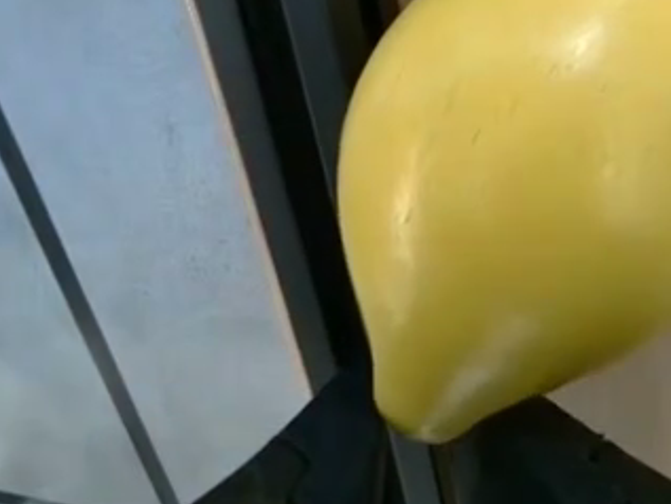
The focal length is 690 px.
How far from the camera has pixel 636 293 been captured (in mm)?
73

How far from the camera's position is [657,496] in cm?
6.0

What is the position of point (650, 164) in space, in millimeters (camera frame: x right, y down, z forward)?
(32, -9, 68)

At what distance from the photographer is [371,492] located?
2.68 inches

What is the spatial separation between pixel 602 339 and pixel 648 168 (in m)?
0.020

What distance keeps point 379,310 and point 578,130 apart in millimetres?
30

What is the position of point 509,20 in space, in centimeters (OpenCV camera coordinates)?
(1.7, -2.3, 6.7)

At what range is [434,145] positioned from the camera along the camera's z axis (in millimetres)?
72

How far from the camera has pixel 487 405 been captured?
0.262 feet

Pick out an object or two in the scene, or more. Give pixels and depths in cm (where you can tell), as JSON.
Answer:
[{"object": "yellow toy lemon", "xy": [555, 151], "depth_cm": 6.8}, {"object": "black frame rail", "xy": [291, 128]}]

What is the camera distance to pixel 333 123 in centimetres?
10.3

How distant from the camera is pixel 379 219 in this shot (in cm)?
7.7

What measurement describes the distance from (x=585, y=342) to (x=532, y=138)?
0.080ft

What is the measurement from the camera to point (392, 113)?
0.242 feet
